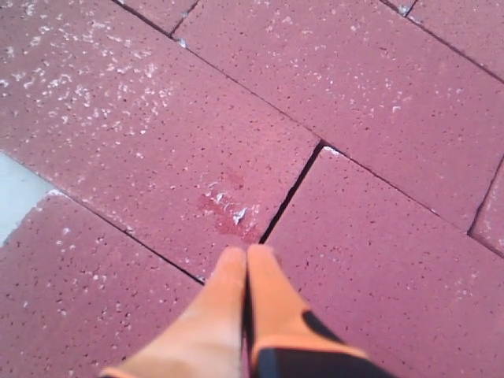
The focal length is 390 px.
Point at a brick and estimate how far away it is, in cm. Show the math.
Location: (403, 285)
Edges: (358, 345), (440, 218)
Span in the image = sqrt((440 - 358)**2 + (345 - 218)**2) = 151 px
Physical span ~ 9.9 cm
Distance = focal length * physical span / span in the image = 390 * 9.9 / 151 = 25.6 cm
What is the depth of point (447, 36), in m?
0.296
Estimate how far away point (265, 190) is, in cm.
25.0
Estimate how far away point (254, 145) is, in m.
0.256
